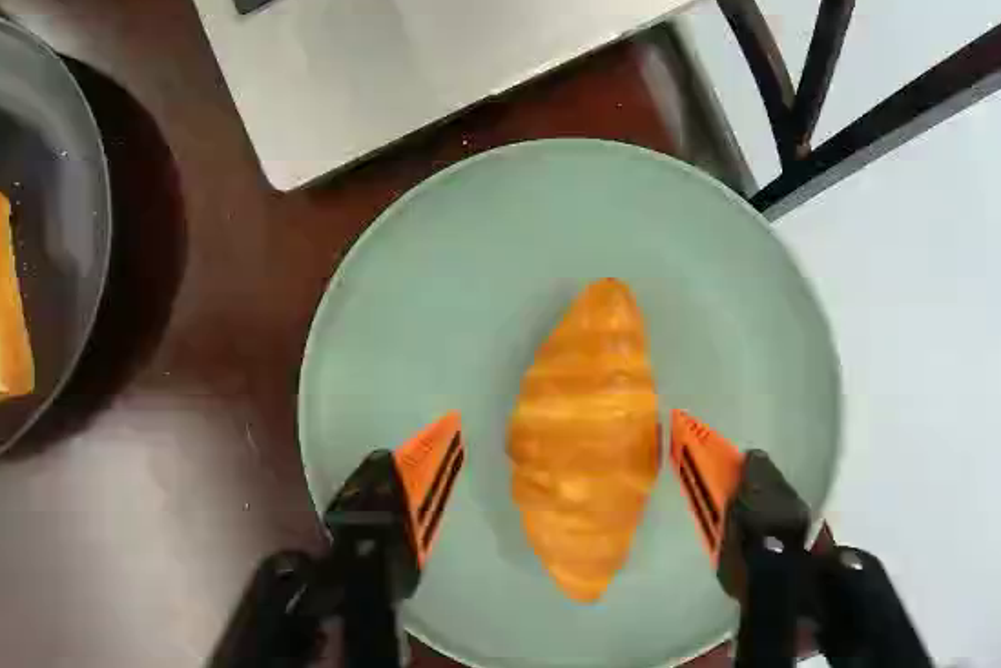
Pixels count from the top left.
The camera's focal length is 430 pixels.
**Compared with the croissant at x=586, y=437, which side edge of the frame is the laptop at x=422, y=46 farther from, left or right?**
Right

**If one person said the laptop at x=422, y=46 is left of the croissant at x=586, y=437 and another said the croissant at x=586, y=437 is left of the laptop at x=422, y=46, which claim would be right, the second claim or the first claim?**
The first claim

